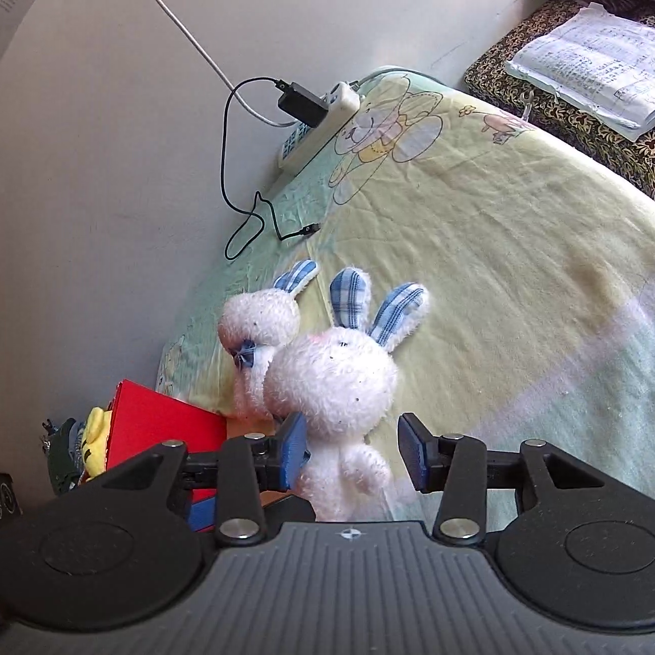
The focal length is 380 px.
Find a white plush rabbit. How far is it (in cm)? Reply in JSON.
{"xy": [336, 376], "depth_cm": 19.3}
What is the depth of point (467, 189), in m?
0.26
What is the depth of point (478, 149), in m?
0.26
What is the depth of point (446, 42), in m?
0.52
